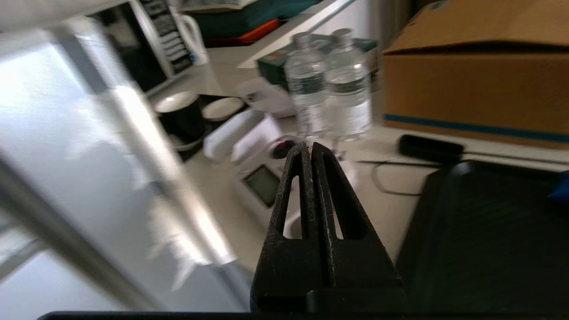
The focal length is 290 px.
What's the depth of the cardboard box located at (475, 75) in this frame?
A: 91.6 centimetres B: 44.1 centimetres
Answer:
B: 44.1 centimetres
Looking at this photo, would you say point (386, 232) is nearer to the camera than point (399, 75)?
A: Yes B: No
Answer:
A: Yes
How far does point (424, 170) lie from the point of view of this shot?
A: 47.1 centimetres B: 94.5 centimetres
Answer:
A: 47.1 centimetres
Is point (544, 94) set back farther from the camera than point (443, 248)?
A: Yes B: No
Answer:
A: Yes
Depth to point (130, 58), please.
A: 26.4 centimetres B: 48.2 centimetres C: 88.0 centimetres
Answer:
C: 88.0 centimetres
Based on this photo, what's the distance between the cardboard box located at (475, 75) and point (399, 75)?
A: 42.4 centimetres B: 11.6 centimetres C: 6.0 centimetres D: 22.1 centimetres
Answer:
B: 11.6 centimetres
